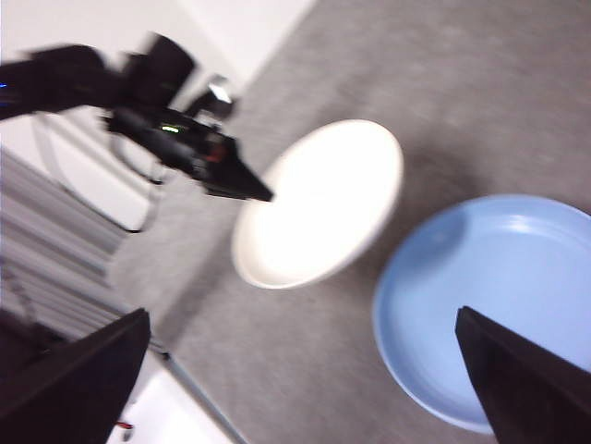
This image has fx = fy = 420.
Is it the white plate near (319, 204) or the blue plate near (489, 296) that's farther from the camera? the white plate
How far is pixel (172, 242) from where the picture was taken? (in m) 0.701 m
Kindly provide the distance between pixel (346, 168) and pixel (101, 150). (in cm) 112.3 cm
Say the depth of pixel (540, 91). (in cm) 43.2 cm
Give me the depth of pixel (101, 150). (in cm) 130.6 cm
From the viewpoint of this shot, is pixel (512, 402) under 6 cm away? no
